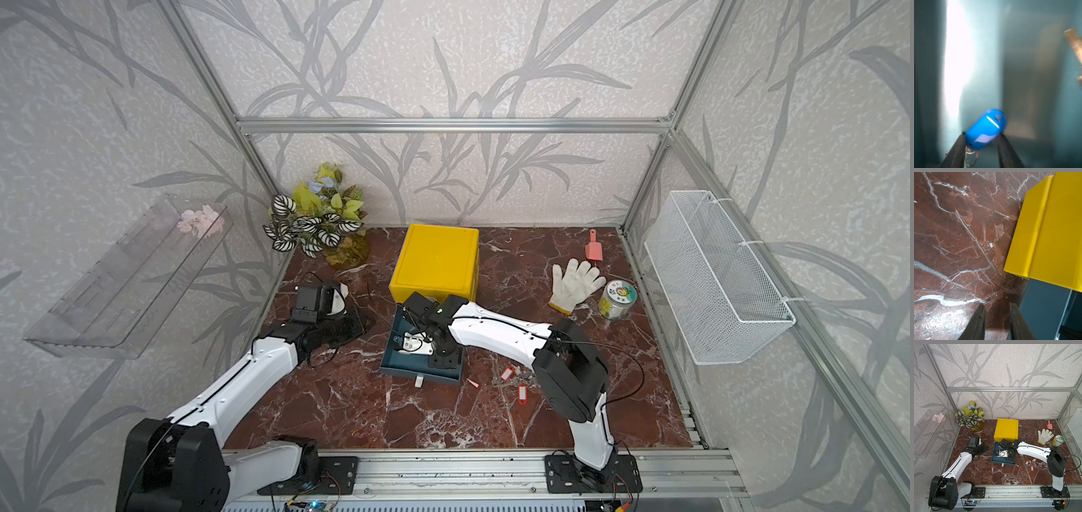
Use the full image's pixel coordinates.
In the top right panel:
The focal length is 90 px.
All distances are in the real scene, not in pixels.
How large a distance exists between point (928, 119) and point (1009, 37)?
0.089 m

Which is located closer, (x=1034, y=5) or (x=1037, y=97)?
(x=1034, y=5)

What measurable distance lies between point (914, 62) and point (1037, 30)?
0.090m

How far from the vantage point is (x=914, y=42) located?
0.056 m

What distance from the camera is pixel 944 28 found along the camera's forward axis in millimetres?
59

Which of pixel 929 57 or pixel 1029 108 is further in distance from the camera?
pixel 1029 108

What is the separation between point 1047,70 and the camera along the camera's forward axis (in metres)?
0.082

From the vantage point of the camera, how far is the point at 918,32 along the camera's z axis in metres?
0.055

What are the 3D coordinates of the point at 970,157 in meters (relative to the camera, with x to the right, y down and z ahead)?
(-0.027, 0.067, 0.089)

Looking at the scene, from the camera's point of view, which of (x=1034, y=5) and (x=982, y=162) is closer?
(x=1034, y=5)

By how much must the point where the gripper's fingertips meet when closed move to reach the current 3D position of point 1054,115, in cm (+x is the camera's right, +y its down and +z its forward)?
(6.5, -2.5, 0.0)

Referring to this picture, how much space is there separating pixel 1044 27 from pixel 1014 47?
0.023 meters

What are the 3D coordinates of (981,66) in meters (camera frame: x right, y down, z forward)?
(-0.013, -0.012, 0.071)

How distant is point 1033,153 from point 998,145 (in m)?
0.039

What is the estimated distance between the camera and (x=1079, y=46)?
7.9 cm

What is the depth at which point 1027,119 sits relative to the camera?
0.088m

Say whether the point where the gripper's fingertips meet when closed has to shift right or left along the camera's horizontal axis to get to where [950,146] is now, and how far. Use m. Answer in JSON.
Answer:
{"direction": "left", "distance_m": 0.029}

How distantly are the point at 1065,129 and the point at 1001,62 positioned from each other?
83mm

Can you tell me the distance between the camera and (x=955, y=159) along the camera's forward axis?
5.9 centimetres

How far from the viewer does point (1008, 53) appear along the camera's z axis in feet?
0.232

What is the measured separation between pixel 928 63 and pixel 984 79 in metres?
0.043

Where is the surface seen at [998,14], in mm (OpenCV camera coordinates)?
(0, -43, 63)

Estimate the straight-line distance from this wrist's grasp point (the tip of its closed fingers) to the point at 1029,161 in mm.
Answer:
53

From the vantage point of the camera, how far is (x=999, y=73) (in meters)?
0.074

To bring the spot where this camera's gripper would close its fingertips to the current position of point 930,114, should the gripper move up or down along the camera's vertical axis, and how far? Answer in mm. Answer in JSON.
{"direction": "up", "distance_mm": 27}
